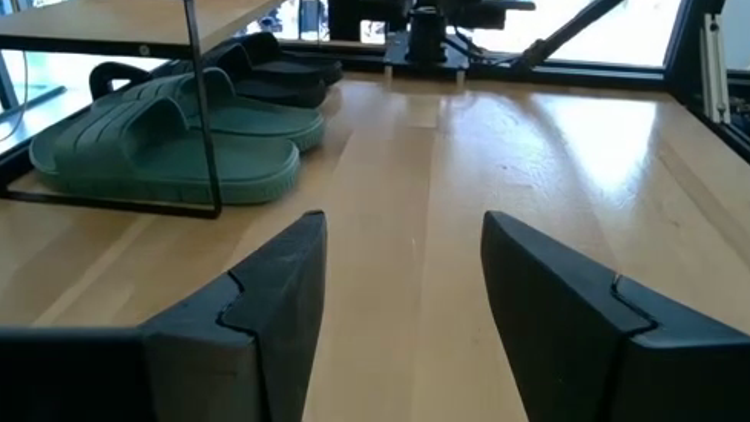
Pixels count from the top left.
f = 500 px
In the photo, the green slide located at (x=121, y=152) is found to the left of the gripper.
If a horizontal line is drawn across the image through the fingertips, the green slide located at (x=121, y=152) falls above it.
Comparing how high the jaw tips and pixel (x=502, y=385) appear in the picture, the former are higher.
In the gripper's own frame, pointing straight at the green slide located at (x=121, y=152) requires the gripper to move down.
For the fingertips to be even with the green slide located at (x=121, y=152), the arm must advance 28.9cm.
